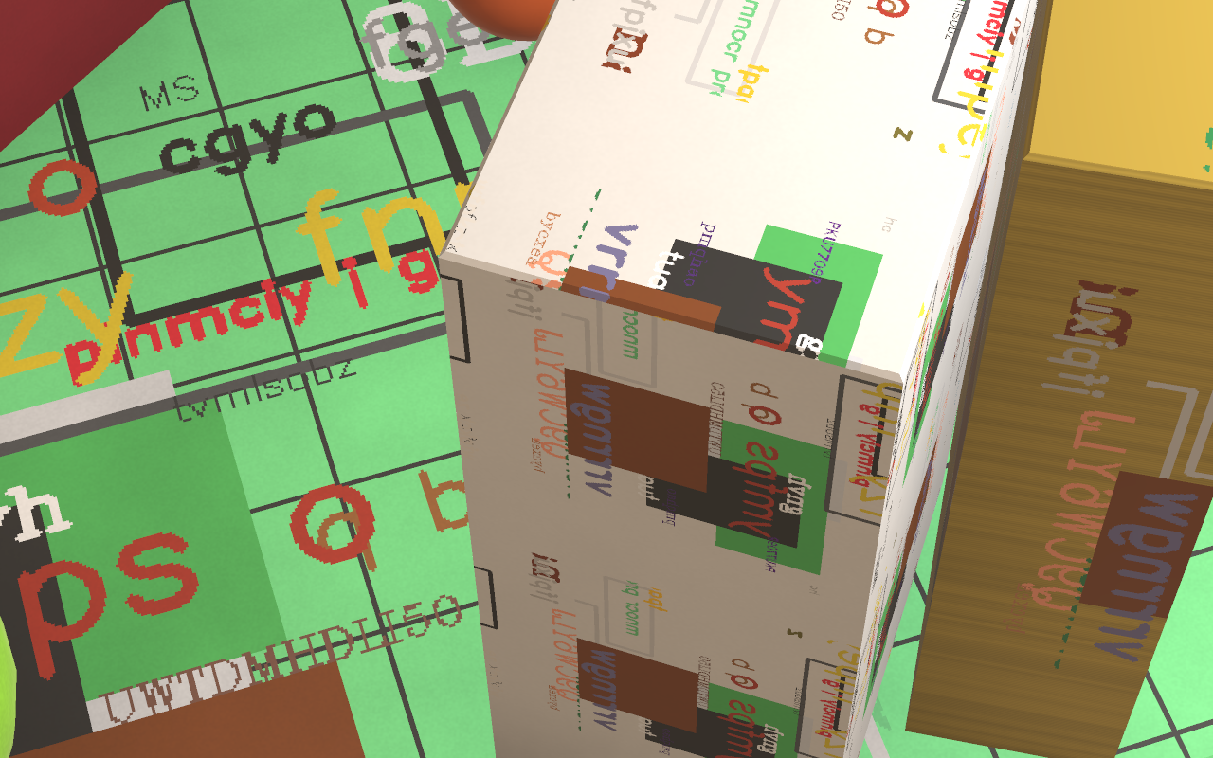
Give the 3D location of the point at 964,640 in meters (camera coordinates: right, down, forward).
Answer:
(0.064, 0.047, 0.458)

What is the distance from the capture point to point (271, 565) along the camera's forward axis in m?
0.516

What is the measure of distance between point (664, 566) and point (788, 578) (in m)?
0.021

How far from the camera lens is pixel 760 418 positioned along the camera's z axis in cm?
35.8

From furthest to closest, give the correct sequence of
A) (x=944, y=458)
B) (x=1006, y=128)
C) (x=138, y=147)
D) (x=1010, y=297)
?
(x=138, y=147) → (x=944, y=458) → (x=1006, y=128) → (x=1010, y=297)

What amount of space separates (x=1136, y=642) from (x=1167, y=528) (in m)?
0.040

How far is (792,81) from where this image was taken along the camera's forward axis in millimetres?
366

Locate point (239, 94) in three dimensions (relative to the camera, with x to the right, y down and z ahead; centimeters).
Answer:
(-8.4, -6.5, 58.3)

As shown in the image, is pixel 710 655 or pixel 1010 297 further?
pixel 710 655

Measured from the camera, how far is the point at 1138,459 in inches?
15.61

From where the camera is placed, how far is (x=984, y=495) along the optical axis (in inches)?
16.34

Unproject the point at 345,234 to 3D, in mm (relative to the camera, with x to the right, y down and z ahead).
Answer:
(-58, -32, 561)

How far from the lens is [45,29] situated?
0.564 meters

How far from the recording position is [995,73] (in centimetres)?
36.6

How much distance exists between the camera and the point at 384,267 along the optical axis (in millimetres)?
556

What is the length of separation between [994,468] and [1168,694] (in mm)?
113

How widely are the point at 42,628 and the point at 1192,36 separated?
268mm

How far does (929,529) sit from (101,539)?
169 mm

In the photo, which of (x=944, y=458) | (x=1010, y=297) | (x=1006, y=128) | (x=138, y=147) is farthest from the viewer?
(x=138, y=147)

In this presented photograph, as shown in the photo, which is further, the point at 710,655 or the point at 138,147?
the point at 138,147

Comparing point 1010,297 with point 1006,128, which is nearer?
point 1010,297

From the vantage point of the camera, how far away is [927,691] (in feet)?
1.567

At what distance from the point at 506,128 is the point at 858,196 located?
51 mm
